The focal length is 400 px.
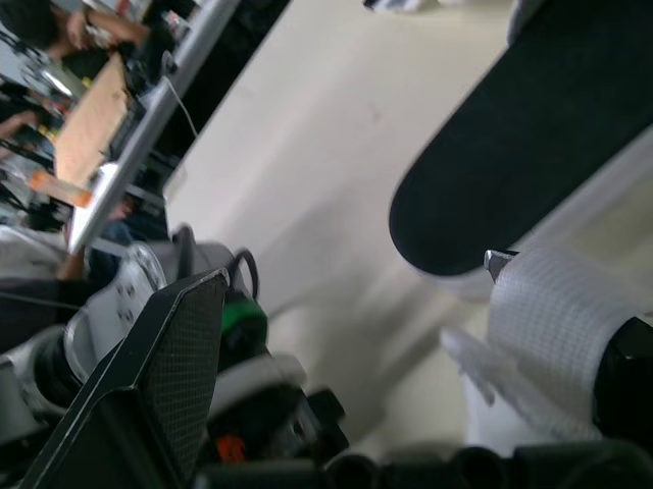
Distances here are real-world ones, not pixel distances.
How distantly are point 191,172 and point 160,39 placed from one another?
820 millimetres

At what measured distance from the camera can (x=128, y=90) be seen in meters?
1.17

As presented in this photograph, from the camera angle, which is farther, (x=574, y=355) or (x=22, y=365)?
(x=22, y=365)

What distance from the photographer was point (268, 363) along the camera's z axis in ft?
0.53

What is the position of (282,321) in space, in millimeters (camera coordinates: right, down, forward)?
(-32, 51, 269)

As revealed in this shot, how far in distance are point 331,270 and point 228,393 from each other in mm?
117

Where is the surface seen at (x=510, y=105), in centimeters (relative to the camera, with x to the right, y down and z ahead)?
(8.1, -6.3, 17.6)

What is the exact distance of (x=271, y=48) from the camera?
50.0 cm

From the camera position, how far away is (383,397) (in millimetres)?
192

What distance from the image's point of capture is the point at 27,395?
24.7 cm

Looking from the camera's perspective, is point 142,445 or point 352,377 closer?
point 142,445

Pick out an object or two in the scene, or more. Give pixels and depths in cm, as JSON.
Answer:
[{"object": "loose strap", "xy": [551, 307], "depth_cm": 7.5}]

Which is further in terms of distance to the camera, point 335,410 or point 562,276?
point 335,410

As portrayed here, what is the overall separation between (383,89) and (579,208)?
0.599 ft

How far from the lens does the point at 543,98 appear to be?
0.17 metres

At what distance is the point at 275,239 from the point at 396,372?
0.506 ft

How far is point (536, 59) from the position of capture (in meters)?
0.17

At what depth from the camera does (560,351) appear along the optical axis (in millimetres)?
72
